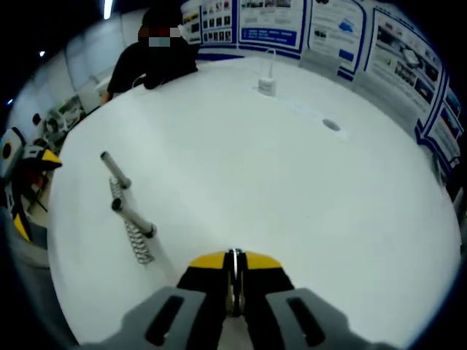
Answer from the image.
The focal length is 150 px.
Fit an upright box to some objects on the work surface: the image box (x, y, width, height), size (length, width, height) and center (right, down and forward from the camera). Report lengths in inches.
metal rod: [112, 198, 45, 40]; [0.5, 0.4, 2.3]; [-3.3, 1.6, 4.3] in

